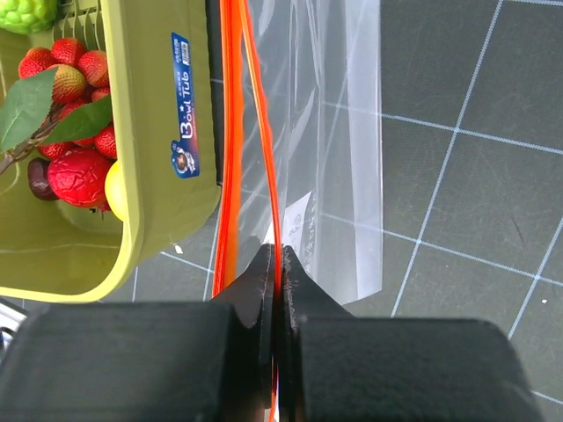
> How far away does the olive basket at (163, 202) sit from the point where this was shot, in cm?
Around 26.7 centimeters.
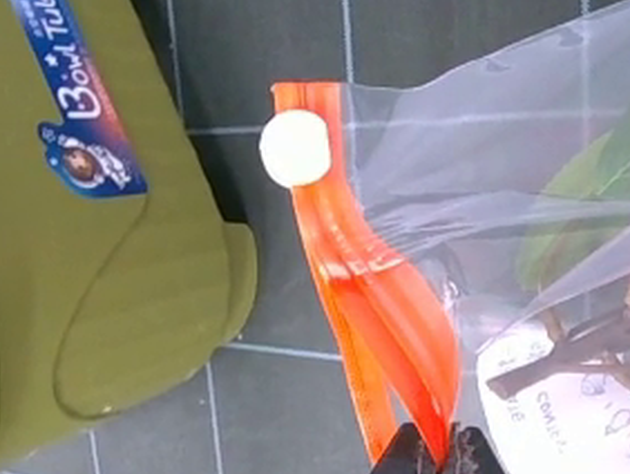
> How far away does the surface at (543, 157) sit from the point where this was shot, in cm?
Around 33.8 centimeters.
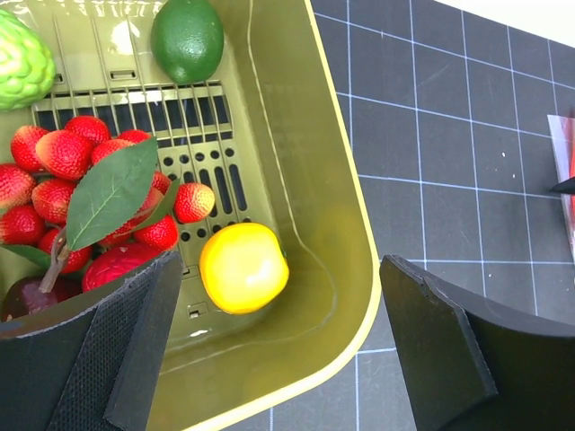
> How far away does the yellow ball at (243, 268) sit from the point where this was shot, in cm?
Around 28.1 centimeters.
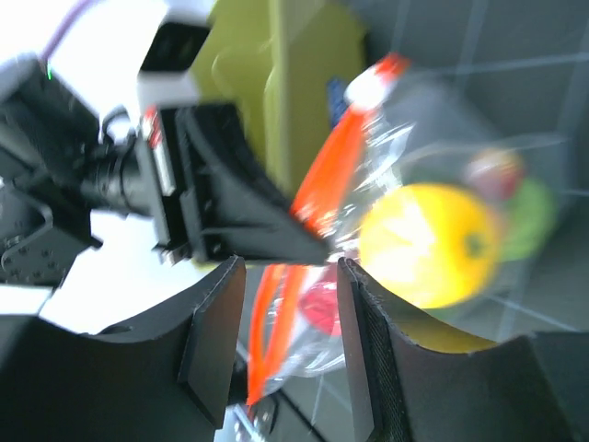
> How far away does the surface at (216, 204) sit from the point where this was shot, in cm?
Around 22.5 centimeters.
